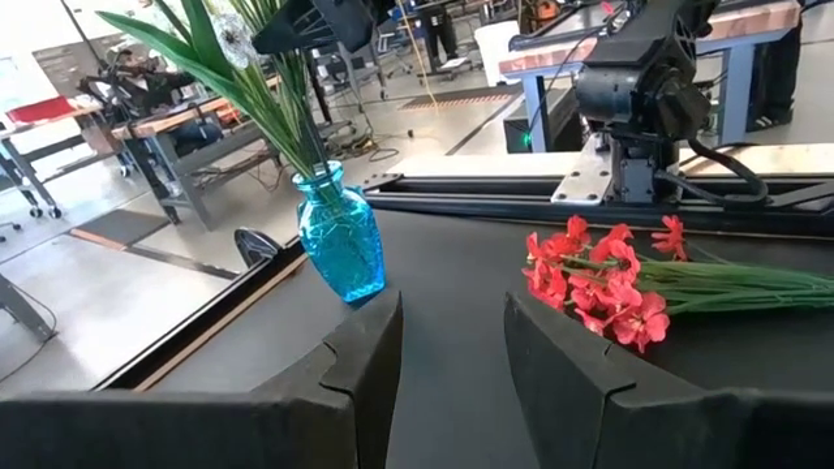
Q: Check: the blue vase lies to the left of the end effector? Write 1 for yes and 0 for no.
A: 1
Q: camera to the red flower located at 641,323 distance pls
A: 10 inches
Q: Relative to my fingertips, how far to the side is the red flower located at 641,323?
A: right 5 inches
Q: Along the approach vector, what's the offset from the TCP to the blossom located at 232,31?
A: 9 inches
Q: Would the gripper have to move left or right to meet the blossom located at 232,31?
A: left
